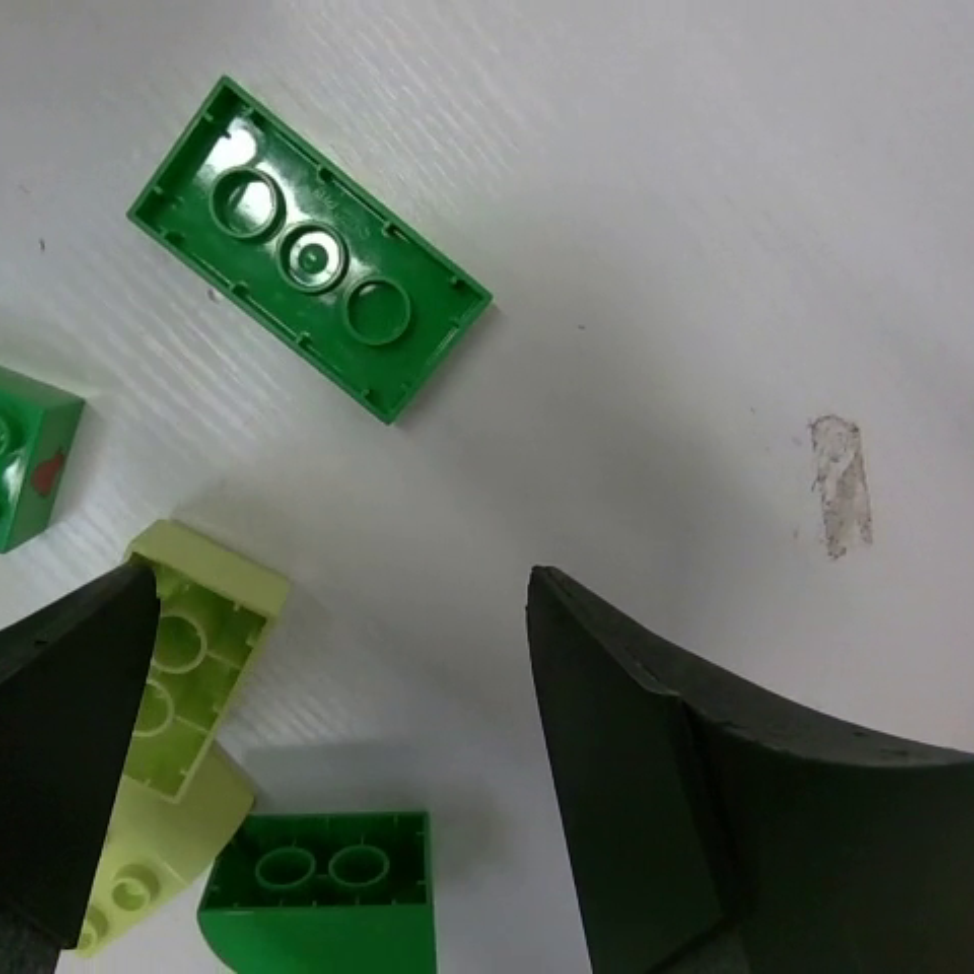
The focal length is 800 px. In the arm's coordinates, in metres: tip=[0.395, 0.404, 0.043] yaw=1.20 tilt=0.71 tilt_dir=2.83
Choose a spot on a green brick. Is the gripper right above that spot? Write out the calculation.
Green brick: at (244, 201)
Where the gripper would land: (348, 551)
Error right in the image ≈ -0.019 m
Error up in the image ≈ 0.071 m
Image right, in the arm's axes = (cos(yaw), sin(yaw)) = (cos(1.20), sin(1.20)) = (0.362, 0.932)
Image up, in the arm's axes = (-sin(yaw), cos(yaw)) = (-0.932, 0.362)
Move = error right · image right + error up · image up = -0.019 · (0.362, 0.932) + 0.071 · (-0.932, 0.362) = (-0.073, 0.008) m
Target = tip + move = (0.395, 0.404) + (-0.073, 0.008) = (0.322, 0.412) m
Distance to move = √((-0.073)² + 0.008²) = 0.073 m
Lined up (within 0.02 m)? 0.073 ≥ 0.02, so no
